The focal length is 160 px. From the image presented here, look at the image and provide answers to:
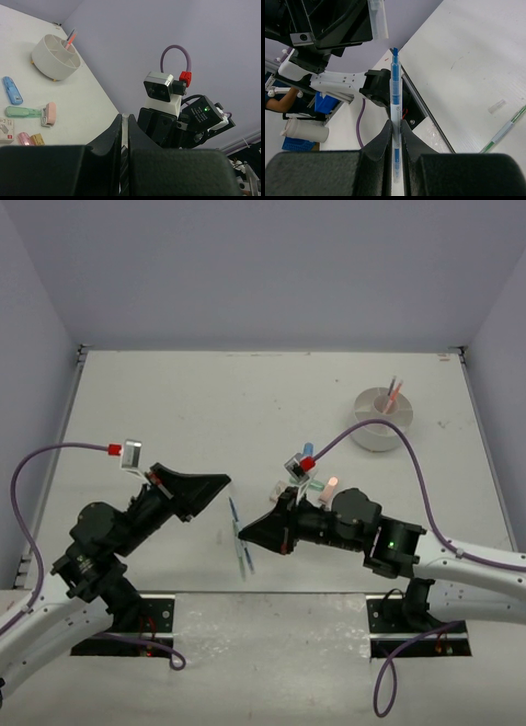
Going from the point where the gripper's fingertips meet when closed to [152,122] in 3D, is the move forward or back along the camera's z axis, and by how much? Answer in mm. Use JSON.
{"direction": "forward", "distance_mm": 97}

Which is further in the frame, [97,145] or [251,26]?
[251,26]

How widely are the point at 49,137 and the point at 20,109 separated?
0.101m

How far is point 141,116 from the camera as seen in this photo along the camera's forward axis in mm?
247

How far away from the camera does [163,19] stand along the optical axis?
745 millimetres

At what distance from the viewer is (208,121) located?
27.4 cm

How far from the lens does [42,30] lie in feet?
2.274

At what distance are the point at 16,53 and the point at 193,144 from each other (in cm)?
58.0

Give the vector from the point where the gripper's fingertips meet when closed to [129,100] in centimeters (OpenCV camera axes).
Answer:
(-1.1, -1.7, 71.0)

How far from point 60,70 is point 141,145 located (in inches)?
20.73

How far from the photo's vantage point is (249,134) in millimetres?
698

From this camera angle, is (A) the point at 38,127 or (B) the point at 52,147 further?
(A) the point at 38,127

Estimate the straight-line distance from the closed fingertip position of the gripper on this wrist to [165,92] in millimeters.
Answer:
109

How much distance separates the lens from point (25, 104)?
1.397ft

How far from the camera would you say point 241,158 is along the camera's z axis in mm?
754

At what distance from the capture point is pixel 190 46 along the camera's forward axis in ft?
2.379

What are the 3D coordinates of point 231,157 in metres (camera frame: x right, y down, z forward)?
(0.484, 0.284, 0.769)

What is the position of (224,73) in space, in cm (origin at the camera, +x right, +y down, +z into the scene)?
(40.5, -11.4, 69.4)

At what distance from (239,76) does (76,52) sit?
2.233 feet

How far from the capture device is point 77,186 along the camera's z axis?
0.030 meters

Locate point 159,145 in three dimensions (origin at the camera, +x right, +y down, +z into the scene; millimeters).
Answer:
(38, 66, 230)

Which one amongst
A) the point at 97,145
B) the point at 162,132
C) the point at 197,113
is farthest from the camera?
the point at 197,113

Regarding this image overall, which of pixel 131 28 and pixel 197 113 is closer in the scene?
pixel 197 113

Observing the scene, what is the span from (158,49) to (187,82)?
0.578m

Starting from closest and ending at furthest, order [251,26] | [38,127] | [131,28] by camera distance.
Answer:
1. [38,127]
2. [251,26]
3. [131,28]

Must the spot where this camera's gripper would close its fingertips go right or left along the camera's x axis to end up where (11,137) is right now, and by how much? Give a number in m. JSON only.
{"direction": "left", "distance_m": 0.253}

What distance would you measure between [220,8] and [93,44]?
2.053 feet
